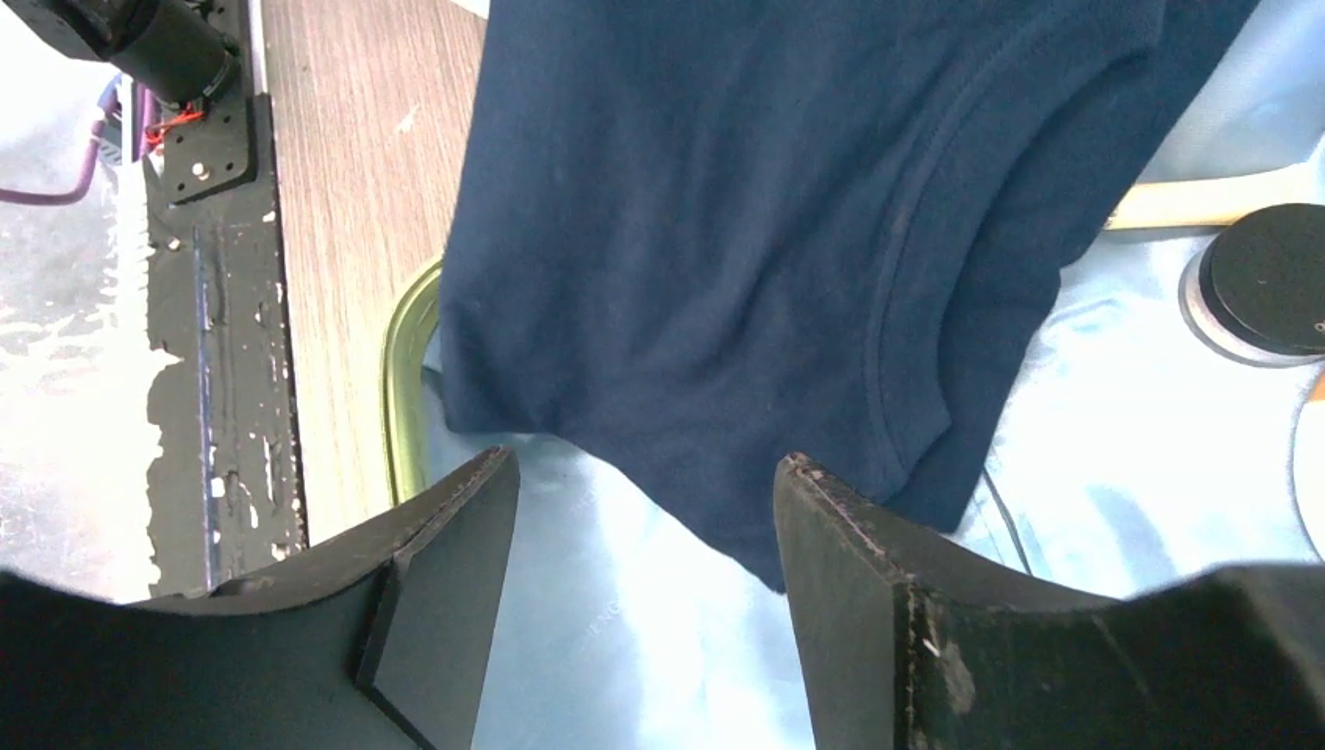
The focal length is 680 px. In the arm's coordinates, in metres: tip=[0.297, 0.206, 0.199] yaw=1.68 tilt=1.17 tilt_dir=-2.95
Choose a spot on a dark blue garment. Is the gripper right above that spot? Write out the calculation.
Dark blue garment: at (733, 335)
Going straight down, the gripper lands at: (714, 520)
Error right in the image ~ 0.014 m
Error up in the image ~ 0.066 m
Image right, in the arm's axes = (cos(yaw), sin(yaw)) = (cos(1.68), sin(1.68)) = (-0.109, 0.994)
Image up, in the arm's axes = (-sin(yaw), cos(yaw)) = (-0.994, -0.109)
Move = error right * image right + error up * image up = 0.014 * (-0.109, 0.994) + 0.066 * (-0.994, -0.109) = (-0.067, 0.007) m
Goal = tip + move = (0.297, 0.206) + (-0.067, 0.007) = (0.230, 0.213) m
Distance to move = sqrt((-0.067)**2 + 0.007**2) = 0.067 m
Lined up (within 0.02 m)? 0.067 >= 0.02, so no
